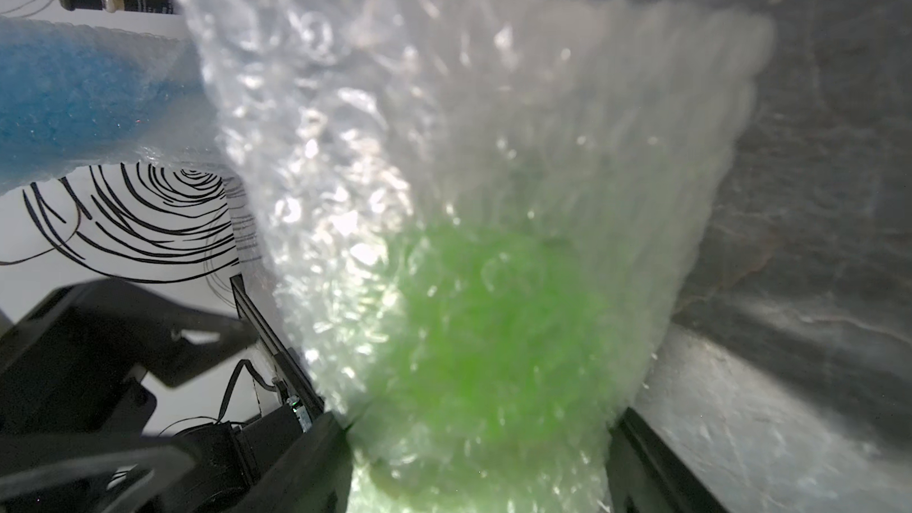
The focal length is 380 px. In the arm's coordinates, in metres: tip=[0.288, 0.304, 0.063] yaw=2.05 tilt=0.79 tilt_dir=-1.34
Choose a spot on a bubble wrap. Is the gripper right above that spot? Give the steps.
Bubble wrap: at (64, 97)
Spot straight below the gripper: (593, 329)
Offset right in the image ≈ -0.293 m
Offset up in the image ≈ 0.072 m
Image right, in the arm's axes = (cos(yaw), sin(yaw)) = (cos(2.05), sin(2.05)) = (-0.461, 0.887)
Image up, in the arm's axes = (-sin(yaw), cos(yaw)) = (-0.887, -0.461)
Move = offset right × image right + offset up × image up = -0.293 × (-0.461, 0.887) + 0.072 × (-0.887, -0.461) = (0.071, -0.293) m
Goal = tip + move = (0.288, 0.304) + (0.071, -0.293) = (0.359, 0.011) m
Distance to move = √(0.071² + (-0.293)²) = 0.301 m
Lined up (within 0.02 m)? 0.301 ≥ 0.02, so no
